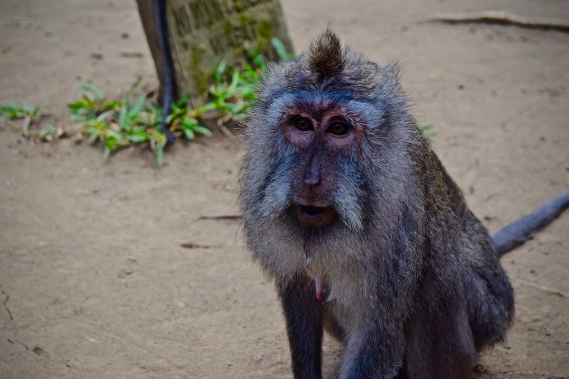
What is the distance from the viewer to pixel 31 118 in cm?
567

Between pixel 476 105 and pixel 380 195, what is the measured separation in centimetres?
459

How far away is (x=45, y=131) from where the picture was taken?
17.8 feet

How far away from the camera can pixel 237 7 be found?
5926 mm

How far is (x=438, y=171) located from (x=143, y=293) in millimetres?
2269

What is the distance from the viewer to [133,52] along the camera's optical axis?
293 inches

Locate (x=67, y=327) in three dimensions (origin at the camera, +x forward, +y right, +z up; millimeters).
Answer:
(3420, -1417, -901)

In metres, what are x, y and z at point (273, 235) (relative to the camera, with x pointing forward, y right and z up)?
(2.44, -0.05, -0.21)

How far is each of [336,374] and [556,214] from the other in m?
2.28

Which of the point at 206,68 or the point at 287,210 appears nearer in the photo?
the point at 287,210

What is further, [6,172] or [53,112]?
[53,112]

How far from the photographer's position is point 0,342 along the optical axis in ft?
10.6

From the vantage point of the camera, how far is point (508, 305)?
3016mm

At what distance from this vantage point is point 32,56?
23.1 feet

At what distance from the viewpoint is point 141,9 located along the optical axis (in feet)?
18.4

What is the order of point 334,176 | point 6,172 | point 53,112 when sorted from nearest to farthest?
point 334,176, point 6,172, point 53,112

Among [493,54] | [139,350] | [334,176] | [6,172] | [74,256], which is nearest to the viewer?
[334,176]

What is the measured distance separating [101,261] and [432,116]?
13.1 ft

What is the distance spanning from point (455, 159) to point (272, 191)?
3617 millimetres

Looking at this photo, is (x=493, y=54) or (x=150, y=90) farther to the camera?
(x=493, y=54)

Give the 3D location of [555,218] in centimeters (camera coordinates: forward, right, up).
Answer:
(394, 203, -22)

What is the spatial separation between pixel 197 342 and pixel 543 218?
2.56 metres

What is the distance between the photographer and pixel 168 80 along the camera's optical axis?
568cm
